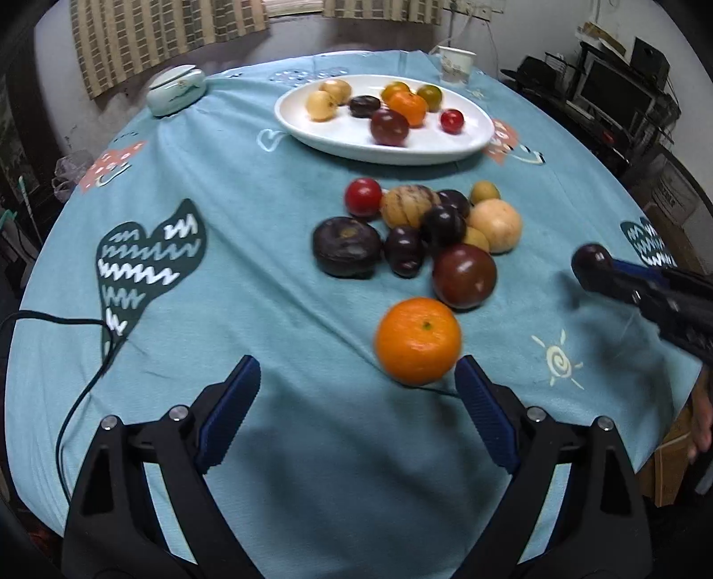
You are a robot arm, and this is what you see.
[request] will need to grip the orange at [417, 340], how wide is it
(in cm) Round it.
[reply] Roughly 4 cm
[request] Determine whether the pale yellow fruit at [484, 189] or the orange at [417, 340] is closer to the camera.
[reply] The orange
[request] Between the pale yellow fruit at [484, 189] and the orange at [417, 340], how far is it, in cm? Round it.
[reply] Roughly 15 cm
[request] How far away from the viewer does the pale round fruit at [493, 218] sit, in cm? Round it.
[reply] Roughly 18 cm
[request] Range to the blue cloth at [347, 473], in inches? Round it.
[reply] Roughly 4 in
